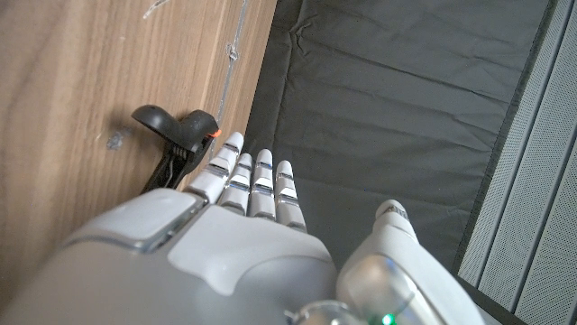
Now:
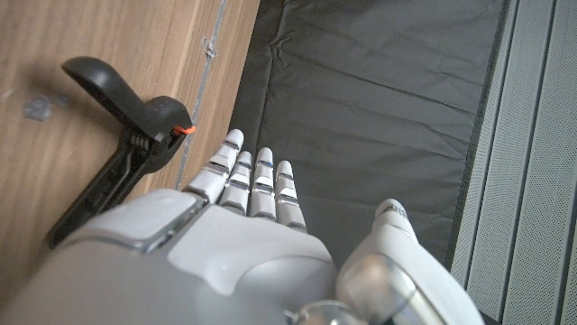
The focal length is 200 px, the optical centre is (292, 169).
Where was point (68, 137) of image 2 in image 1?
[132, 157]
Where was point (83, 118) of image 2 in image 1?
[140, 141]
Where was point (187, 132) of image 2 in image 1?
[214, 136]
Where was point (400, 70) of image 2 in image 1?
[427, 56]
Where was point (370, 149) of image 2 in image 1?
[387, 139]
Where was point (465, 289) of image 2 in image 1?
[480, 278]
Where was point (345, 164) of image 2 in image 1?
[361, 154]
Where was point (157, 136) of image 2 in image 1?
[192, 148]
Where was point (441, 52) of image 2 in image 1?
[476, 34]
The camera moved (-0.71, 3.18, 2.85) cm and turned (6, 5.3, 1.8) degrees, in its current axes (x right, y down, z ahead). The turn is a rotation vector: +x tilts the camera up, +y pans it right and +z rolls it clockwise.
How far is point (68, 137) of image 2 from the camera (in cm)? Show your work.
Same point in image 1: (132, 157)
Lens distortion: small
Without the rotation = (132, 157) rotated by (-6, -5.3, -1.8) degrees = (99, 184)
Disparity in y = 184 - 137 = 47 px
Pixels from centre = 184 - 169 = 15 px
Depth = (focal length * move down - pixels from centre * move ahead) / disparity = (200 * 3.18 - 15 * 2.85) / 47 = (636 - 42.75) / 47 = 593.25 / 47 = 12.6 cm
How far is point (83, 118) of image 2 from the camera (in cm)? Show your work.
Same point in image 1: (140, 141)
Lens distortion: small
Without the rotation = (140, 141) rotated by (-6, -5.3, -1.8) degrees = (109, 166)
Disparity in y = 166 - 118 = 48 px
Pixels from centre = 166 - 169 = -3 px
Depth = (focal length * move down - pixels from centre * move ahead) / disparity = (200 * 3.18 - (-3) * 2.85) / 48 = (636 - (-8.55)) / 48 = 644.55 / 48 = 13.4 cm
